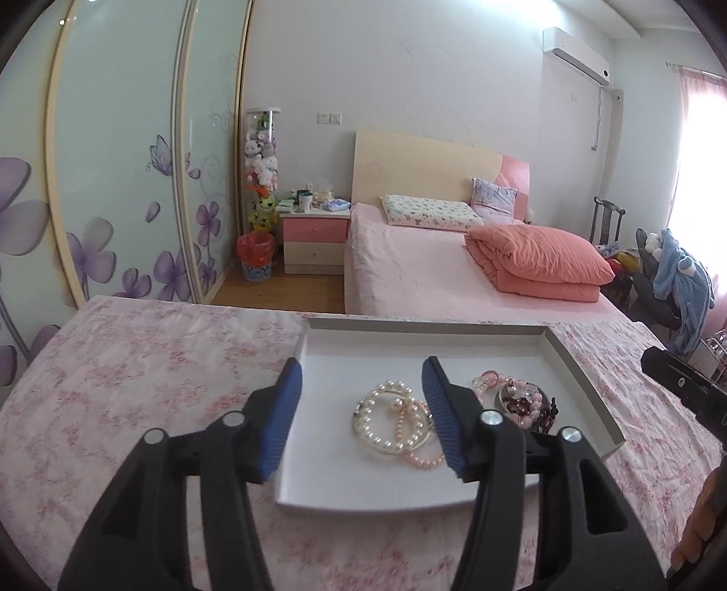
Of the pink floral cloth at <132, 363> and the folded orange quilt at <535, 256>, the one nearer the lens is the pink floral cloth.
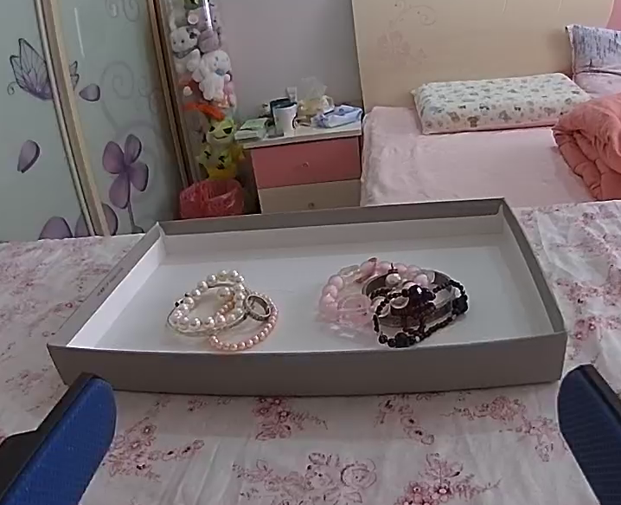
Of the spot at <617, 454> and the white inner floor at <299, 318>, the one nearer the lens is the spot at <617, 454>.
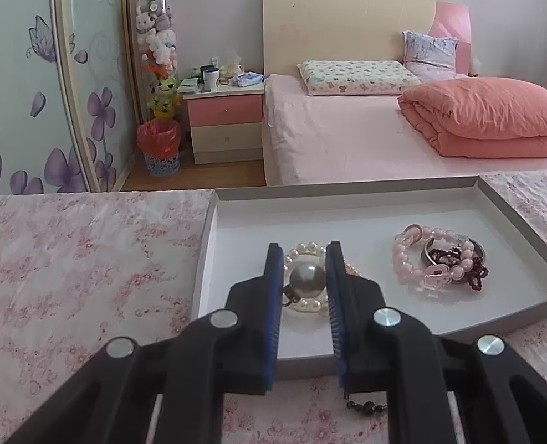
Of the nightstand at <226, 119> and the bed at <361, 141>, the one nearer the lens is the bed.
